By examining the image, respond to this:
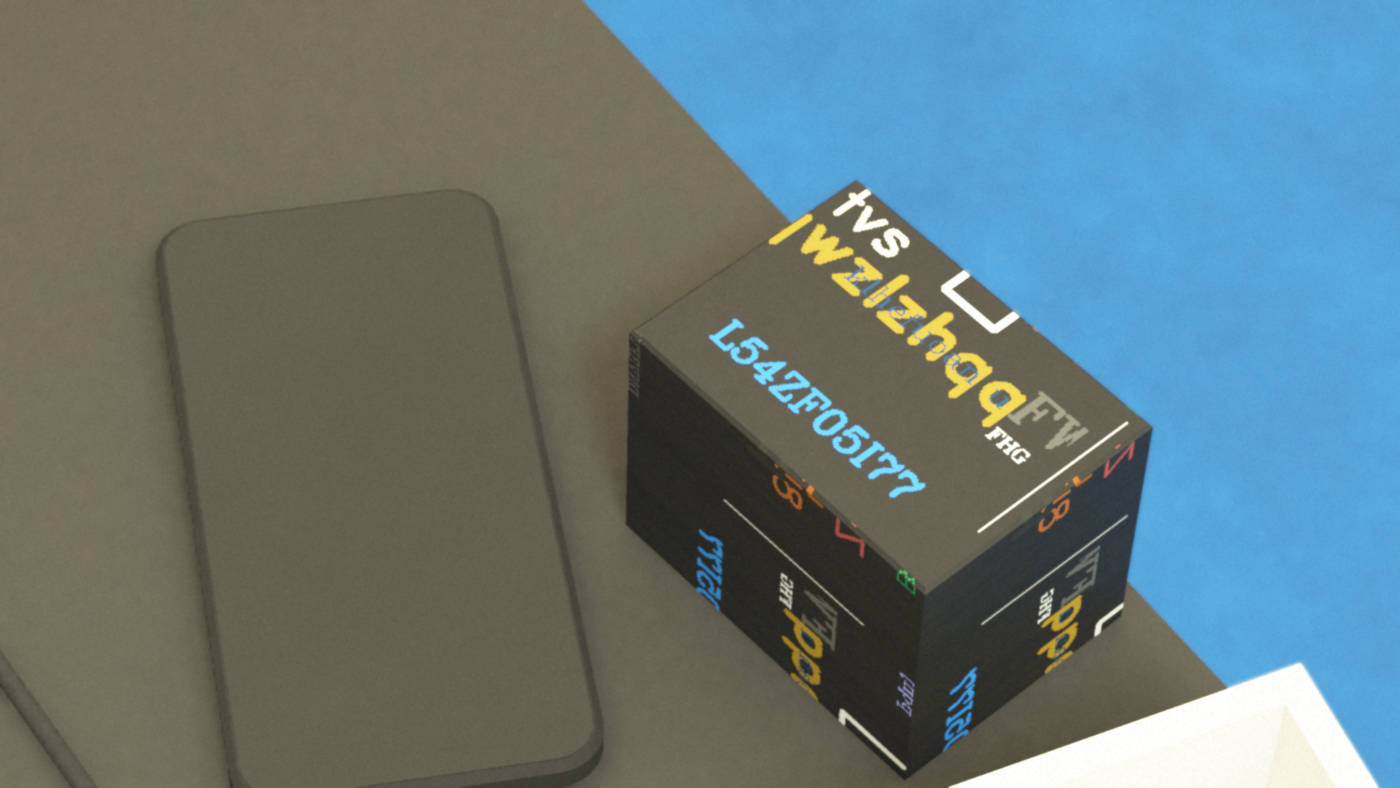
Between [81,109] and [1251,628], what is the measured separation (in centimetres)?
94.6

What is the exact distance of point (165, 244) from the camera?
87.9cm

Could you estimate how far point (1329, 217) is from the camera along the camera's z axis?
6.281 feet

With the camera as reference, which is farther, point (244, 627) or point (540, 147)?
point (540, 147)

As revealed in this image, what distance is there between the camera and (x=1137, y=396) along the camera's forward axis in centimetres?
185.0

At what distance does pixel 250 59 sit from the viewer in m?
0.921

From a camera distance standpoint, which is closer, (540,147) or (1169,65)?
(540,147)

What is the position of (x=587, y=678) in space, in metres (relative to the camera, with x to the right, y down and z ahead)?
(-0.021, 0.053, 0.816)

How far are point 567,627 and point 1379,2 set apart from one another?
123.9 cm

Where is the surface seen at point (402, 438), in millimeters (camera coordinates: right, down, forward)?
(-57, 9, 849)

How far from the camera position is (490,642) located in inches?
32.29

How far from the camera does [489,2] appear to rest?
933 mm

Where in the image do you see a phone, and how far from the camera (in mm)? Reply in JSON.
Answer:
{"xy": [374, 501], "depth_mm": 840}

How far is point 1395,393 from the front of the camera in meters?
1.854

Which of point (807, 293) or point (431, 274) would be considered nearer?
point (807, 293)

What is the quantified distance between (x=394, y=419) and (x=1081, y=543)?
14.0cm

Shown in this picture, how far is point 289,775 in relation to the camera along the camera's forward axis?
2.627 feet

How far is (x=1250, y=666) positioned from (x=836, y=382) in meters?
0.997
